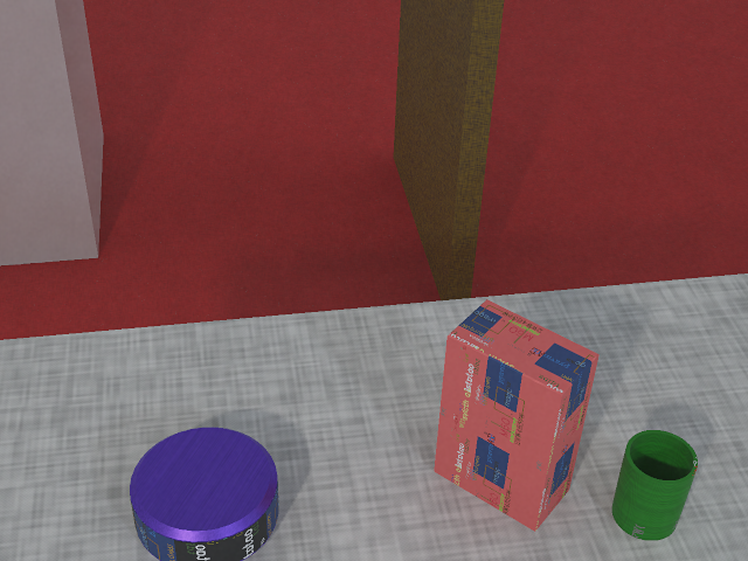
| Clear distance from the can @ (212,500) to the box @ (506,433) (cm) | 9.9 cm |
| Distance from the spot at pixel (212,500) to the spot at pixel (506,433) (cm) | 17.1 cm |
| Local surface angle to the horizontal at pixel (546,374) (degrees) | 0° |
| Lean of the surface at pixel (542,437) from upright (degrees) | 0° |
